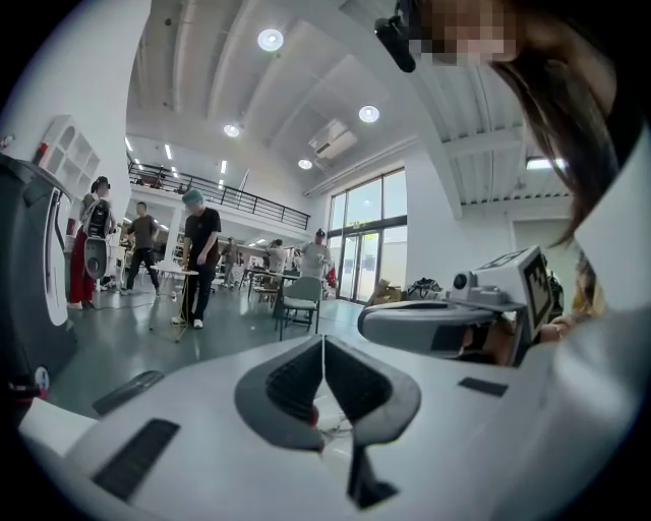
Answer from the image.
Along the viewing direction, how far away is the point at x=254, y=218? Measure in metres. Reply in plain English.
The estimated depth of the point at x=254, y=218 from the camera is 5.10 meters.
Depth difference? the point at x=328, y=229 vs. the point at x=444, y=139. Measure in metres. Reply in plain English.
From the viewpoint, the point at x=328, y=229 is farther than the point at x=444, y=139 by approximately 4.71 meters.
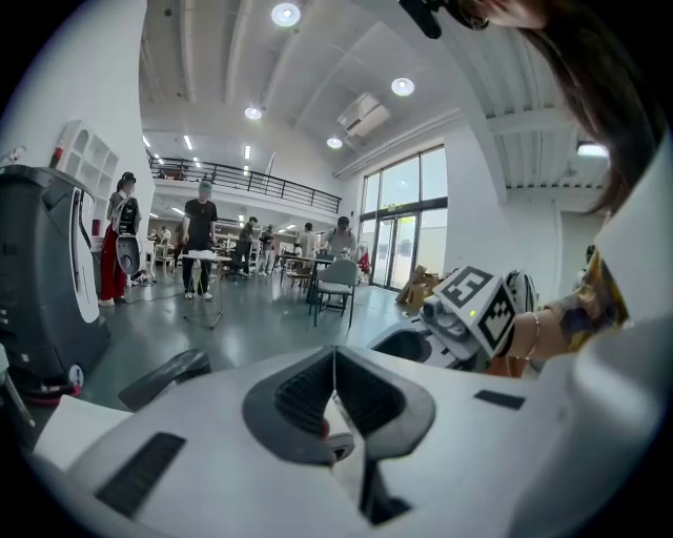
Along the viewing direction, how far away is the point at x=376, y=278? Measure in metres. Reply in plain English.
The estimated depth of the point at x=376, y=278 from the camera is 5.00 meters.
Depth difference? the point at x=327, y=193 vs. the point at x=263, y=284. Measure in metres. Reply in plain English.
From the viewpoint, the point at x=327, y=193 is farther than the point at x=263, y=284 by approximately 2.62 meters.
